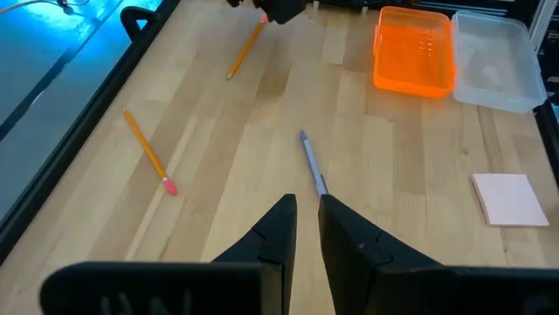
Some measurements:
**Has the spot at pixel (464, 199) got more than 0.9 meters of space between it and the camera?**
No

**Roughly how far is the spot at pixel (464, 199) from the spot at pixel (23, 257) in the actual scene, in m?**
In the real scene, the spot at pixel (464, 199) and the spot at pixel (23, 257) are separated by 0.589 meters, point to point.

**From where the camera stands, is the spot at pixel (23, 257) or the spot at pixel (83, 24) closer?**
Of the spot at pixel (23, 257) and the spot at pixel (83, 24), nearest the camera position is the spot at pixel (23, 257).

